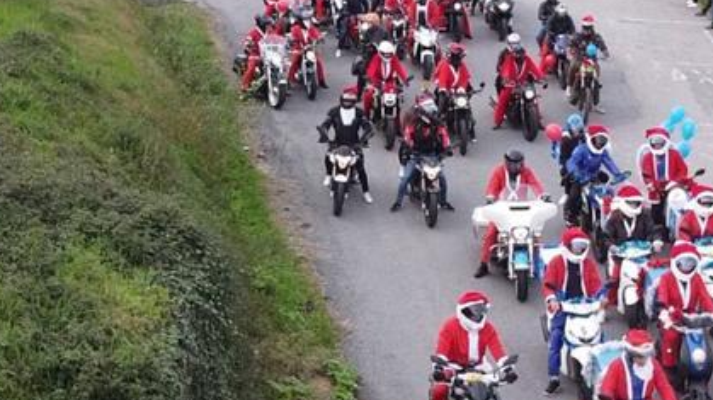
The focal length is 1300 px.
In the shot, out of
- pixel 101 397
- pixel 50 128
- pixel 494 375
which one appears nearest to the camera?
pixel 101 397

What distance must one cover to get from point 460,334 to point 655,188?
546cm

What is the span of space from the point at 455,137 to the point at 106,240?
968 cm

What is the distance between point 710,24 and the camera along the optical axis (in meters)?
29.6

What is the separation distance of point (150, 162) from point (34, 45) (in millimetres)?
3680

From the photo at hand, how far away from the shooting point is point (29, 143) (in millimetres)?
13638

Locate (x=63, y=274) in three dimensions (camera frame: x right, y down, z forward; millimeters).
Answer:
(-2356, 602, 10531)

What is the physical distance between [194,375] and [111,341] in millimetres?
821

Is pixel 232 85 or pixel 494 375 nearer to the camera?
pixel 494 375

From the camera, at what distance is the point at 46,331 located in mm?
9523

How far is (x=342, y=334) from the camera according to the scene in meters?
13.8

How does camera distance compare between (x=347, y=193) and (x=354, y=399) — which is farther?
(x=347, y=193)

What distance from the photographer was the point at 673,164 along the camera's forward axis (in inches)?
622

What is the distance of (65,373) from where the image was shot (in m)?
9.09

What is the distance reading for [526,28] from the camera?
2929 cm

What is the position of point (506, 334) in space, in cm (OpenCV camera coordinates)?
(158, 142, 1374)

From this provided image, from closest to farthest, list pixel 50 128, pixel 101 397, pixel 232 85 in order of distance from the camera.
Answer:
1. pixel 101 397
2. pixel 50 128
3. pixel 232 85

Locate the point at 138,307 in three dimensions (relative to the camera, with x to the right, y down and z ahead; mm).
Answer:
(-1713, 842, 10287)

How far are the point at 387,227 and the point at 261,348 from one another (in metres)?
4.66

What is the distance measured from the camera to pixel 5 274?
33.6 ft

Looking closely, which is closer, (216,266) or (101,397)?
(101,397)

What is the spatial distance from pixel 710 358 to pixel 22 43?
33.9 ft

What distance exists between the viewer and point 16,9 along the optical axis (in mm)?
20442
